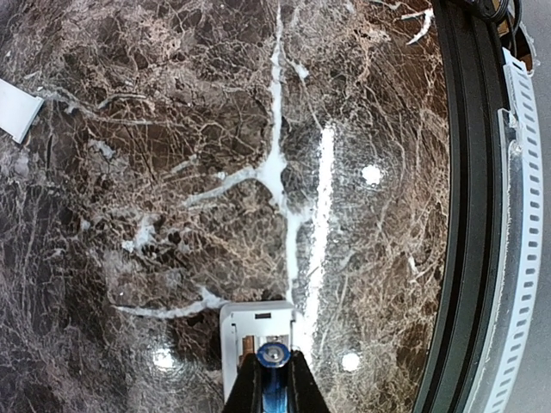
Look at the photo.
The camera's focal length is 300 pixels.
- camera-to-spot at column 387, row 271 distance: 5.8 inches
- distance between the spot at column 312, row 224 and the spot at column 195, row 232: 2.2 inches
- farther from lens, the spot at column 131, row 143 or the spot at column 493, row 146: the spot at column 493, row 146
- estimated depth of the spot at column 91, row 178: 4.9 inches
